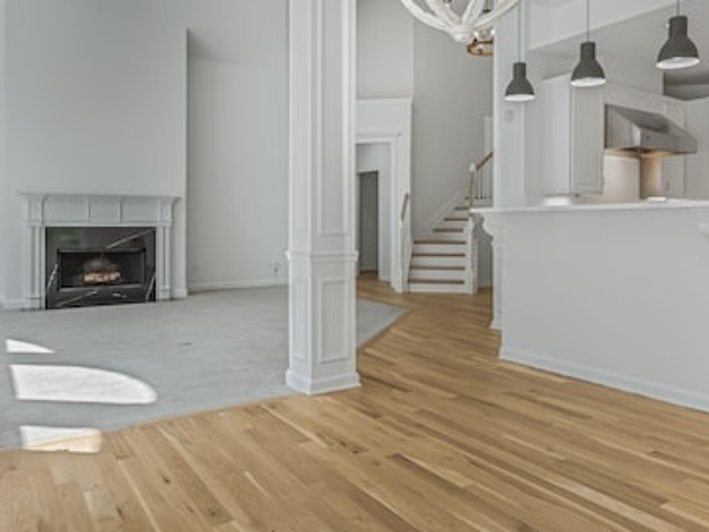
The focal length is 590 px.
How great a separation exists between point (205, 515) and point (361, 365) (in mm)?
2264

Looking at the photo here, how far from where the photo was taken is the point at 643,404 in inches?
135

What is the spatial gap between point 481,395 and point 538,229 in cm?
139

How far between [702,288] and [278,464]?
2.53 m

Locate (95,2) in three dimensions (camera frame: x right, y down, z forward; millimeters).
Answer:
(-3242, -3317, 7321)

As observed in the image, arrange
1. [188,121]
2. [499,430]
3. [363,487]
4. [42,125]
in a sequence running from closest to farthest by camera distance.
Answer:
[363,487]
[499,430]
[42,125]
[188,121]

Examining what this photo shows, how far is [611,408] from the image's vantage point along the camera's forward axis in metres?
3.35

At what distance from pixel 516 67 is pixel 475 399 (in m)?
2.69

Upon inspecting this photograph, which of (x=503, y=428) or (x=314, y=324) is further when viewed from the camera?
(x=314, y=324)

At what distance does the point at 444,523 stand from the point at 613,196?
485cm

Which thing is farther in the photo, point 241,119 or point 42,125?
point 241,119

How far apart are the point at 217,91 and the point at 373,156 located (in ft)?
10.7

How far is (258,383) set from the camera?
3.93m

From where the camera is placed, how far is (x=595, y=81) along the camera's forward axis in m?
3.89

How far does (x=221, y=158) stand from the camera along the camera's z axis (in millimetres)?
8904

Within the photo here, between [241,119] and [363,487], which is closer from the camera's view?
[363,487]

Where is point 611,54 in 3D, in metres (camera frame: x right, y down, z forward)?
(2.58, -2.12, 5.62)

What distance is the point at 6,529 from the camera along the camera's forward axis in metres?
2.16

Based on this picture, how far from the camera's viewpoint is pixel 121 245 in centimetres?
784

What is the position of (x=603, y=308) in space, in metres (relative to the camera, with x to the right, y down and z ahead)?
(1.67, 0.28, 3.87)

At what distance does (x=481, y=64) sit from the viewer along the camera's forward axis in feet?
33.3

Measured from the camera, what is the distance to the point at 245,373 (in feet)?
13.7

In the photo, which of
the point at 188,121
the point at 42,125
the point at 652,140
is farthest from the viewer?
the point at 188,121
